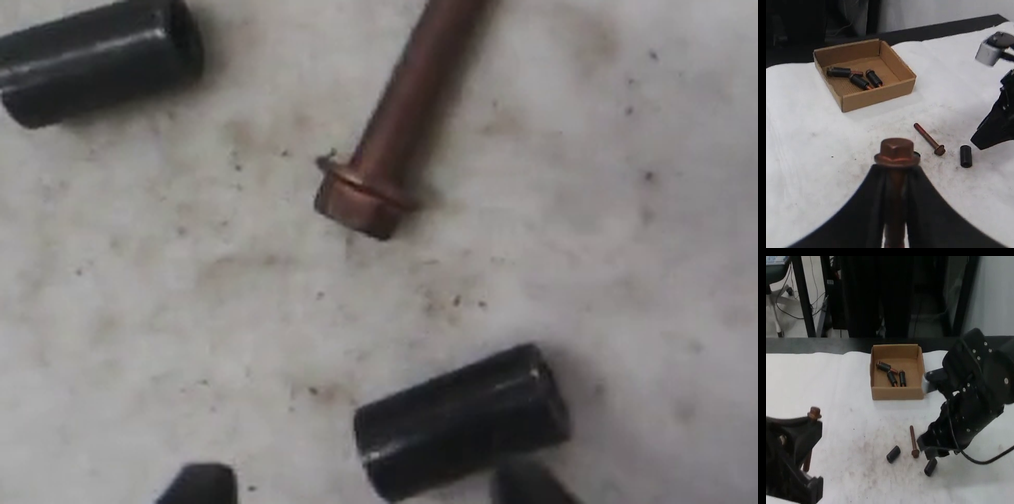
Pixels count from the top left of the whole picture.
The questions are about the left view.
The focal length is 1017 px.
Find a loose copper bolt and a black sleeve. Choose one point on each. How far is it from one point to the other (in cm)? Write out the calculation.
Loose copper bolt: pixel (433, 28), depth ~ 17.3 cm
Black sleeve: pixel (461, 418), depth ~ 17.0 cm
Difference across the image ~ 6.6 cm
Depth difference = 17.3 - 17.0 = 0.3 cm
Total distance = sqrt(difference across the image**2 + depth difference**2) = sqrt(6.6**2 + 0.3**2) = 6.6 cm
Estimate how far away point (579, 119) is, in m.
0.18
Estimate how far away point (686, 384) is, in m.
0.18
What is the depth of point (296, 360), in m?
0.19
